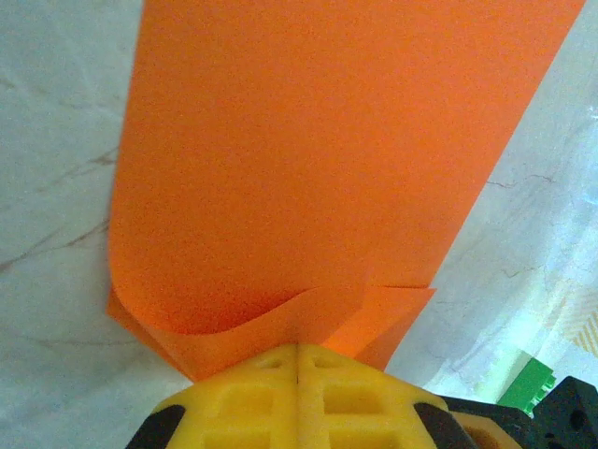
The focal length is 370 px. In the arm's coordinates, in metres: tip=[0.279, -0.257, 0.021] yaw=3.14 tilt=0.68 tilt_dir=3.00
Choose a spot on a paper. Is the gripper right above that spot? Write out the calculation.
Paper: pixel (318, 159)
Going straight down, the gripper lands at: (289, 357)
Gap right in the image ≈ 0.007 m
Gap up in the image ≈ 0.053 m
Image right, in the arm's axes = (cos(yaw), sin(yaw)) = (cos(3.14), sin(3.14)) = (-1.000, 0.002)
Image up, in the arm's axes = (-sin(yaw), cos(yaw)) = (-0.002, -1.000)
Move = gap right * image right + gap up * image up = 0.007 * (-1.000, 0.002) + 0.053 * (-0.002, -1.000) = (-0.007, -0.053) m
Goal = tip + move = (0.279, -0.257) + (-0.007, -0.053) = (0.272, -0.310) m
Distance to move = sqrt((-0.007)^2 + (-0.053)^2) = 0.053 m
Lined up (within 0.02 m)? 0.053 >= 0.02, so no
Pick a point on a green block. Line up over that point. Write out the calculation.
Green block: pixel (533, 383)
Going straight down, the gripper lands at: (289, 357)
Gap right in the image ≈ 0.263 m
Gap up in the image ≈ -0.222 m
Image right, in the arm's axes = (cos(yaw), sin(yaw)) = (cos(3.14), sin(3.14)) = (-1.000, 0.002)
Image up, in the arm's axes = (-sin(yaw), cos(yaw)) = (-0.002, -1.000)
Move = gap right * image right + gap up * image up = 0.263 * (-1.000, 0.002) + (-0.222) * (-0.002, -1.000) = (-0.263, 0.223) m
Goal = tip + move = (0.279, -0.257) + (-0.263, 0.223) = (0.016, -0.034) m
Distance to move = sqrt((-0.263)^2 + 0.223^2) = 0.345 m
Already lined up (within 0.02 m)? 0.345 >= 0.02, so no
